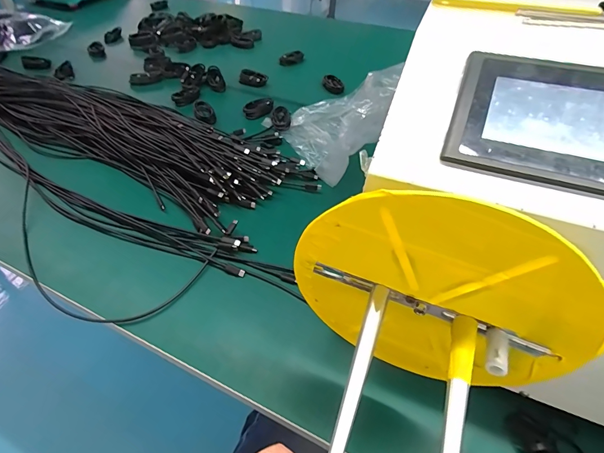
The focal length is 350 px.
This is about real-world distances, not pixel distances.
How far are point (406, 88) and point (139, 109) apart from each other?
0.568 m

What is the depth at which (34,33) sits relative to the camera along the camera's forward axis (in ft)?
2.975

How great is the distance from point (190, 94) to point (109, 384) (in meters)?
1.260

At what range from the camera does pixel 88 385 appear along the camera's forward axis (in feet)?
4.801

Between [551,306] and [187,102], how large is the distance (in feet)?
2.420

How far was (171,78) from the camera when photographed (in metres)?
0.835

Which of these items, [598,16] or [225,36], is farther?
[225,36]

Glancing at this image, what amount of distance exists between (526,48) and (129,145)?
549 millimetres

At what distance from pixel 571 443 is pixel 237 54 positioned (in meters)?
1.023

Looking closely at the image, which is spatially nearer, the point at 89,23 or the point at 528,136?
the point at 528,136

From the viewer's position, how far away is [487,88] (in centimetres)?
27.0

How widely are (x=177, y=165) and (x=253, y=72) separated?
15.06 inches

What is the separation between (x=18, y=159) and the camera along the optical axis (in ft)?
1.853

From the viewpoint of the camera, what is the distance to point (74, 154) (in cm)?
60.1

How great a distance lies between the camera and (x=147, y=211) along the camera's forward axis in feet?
1.724

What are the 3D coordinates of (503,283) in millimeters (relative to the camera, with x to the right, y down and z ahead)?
(122, 35, 226)

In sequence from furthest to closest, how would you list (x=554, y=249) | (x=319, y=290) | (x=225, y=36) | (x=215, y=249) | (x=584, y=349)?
1. (x=225, y=36)
2. (x=215, y=249)
3. (x=319, y=290)
4. (x=584, y=349)
5. (x=554, y=249)

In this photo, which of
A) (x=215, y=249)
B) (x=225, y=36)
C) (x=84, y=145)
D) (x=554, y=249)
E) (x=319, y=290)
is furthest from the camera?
(x=225, y=36)

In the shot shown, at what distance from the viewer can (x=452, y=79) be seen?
283 mm

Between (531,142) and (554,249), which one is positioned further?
(531,142)

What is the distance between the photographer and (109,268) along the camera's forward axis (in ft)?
1.534

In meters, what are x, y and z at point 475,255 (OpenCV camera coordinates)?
(0.104, 0.018, 0.223)

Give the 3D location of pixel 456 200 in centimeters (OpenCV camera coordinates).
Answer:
(8.6, -1.4, 20.5)
